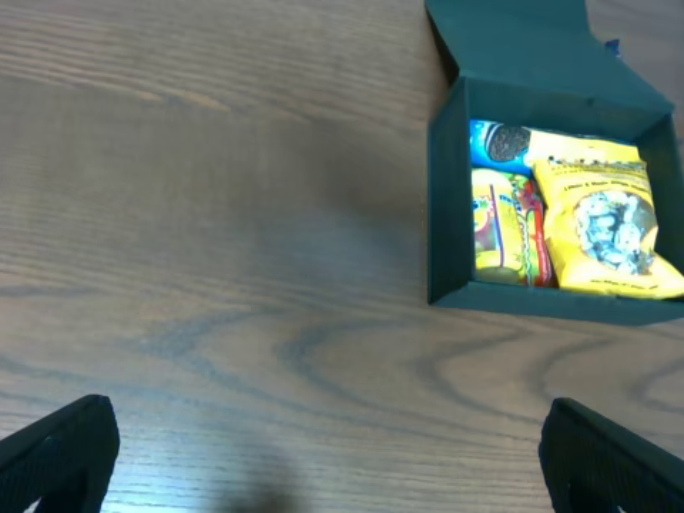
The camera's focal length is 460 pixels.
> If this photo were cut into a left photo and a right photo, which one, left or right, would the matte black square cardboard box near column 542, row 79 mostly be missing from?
Left.
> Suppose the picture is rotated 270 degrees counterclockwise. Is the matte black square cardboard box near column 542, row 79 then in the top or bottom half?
Bottom.
